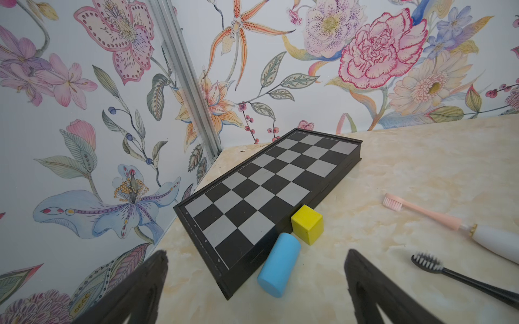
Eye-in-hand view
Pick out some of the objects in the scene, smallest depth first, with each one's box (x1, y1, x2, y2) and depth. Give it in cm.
blue cylinder: [257, 233, 301, 298], 18.6 cm
yellow cube: [291, 205, 324, 245], 22.5 cm
black white chessboard: [175, 129, 362, 299], 24.3 cm

